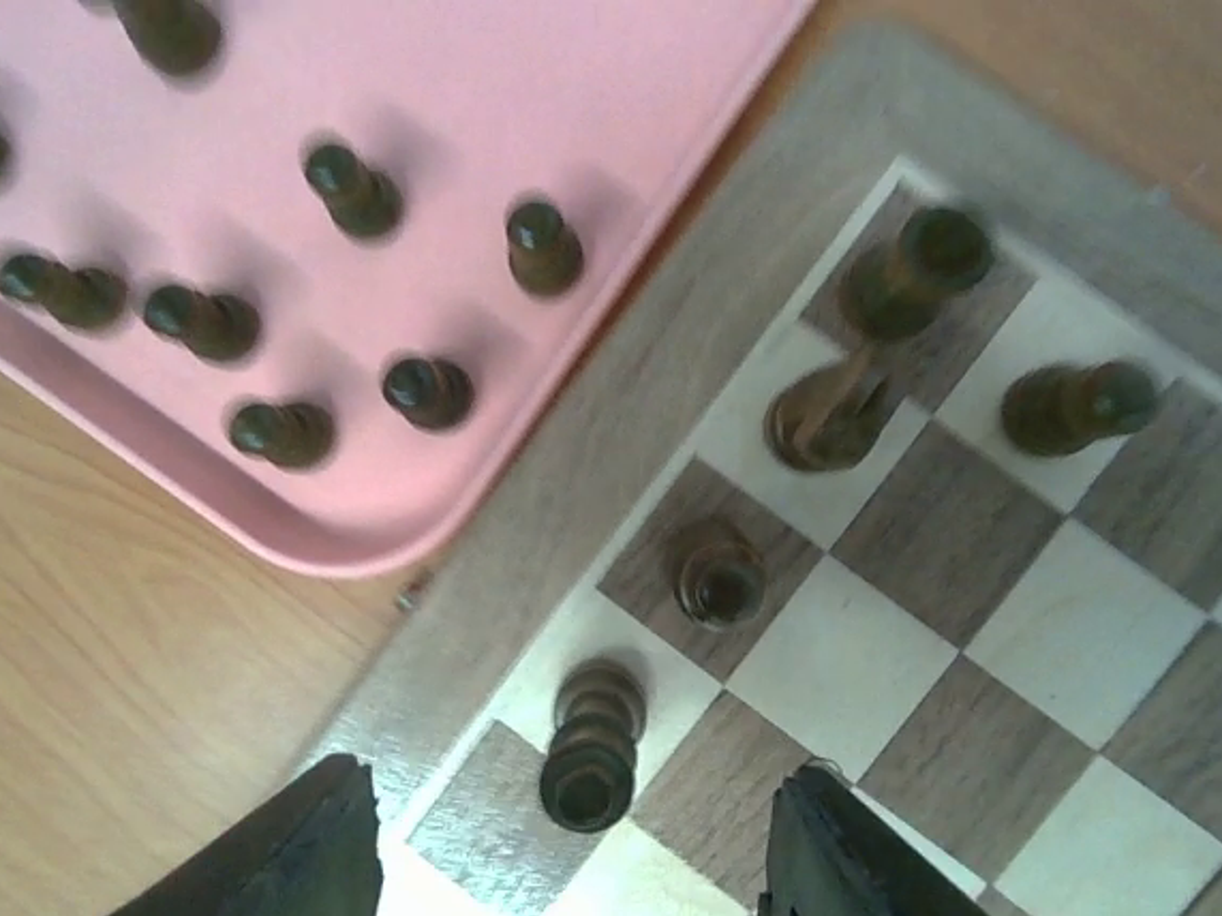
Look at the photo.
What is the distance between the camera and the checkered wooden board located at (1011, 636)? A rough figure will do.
6 inches
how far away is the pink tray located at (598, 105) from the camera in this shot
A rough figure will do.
7 inches
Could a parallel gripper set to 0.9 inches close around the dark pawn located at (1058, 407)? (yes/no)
Yes
